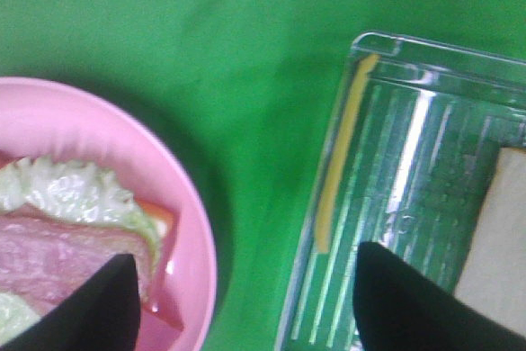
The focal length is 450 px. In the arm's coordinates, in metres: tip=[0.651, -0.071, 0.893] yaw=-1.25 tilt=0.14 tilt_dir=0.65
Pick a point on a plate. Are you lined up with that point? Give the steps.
Plate: pixel (19, 117)
Going straight down, the gripper lands at: (243, 157)
Gap right in the image: about -0.129 m
Gap up in the image: about 0.022 m
Image right, in the arm's axes = (cos(yaw), sin(yaw)) = (cos(-1.25), sin(-1.25)) = (0.315, -0.949)
Image up, in the arm's axes = (-sin(yaw), cos(yaw)) = (0.949, 0.315)
Move = gap right * image right + gap up * image up = -0.129 * (0.315, -0.949) + 0.022 * (0.949, 0.315) = (-0.020, 0.129) m
New position = tip + move = (0.651, -0.071) + (-0.020, 0.129) = (0.631, 0.058) m
Length of the move = sqrt((-0.020)^2 + 0.129^2) = 0.131 m
Lined up (within 0.02 m)? 0.131 >= 0.02, so no
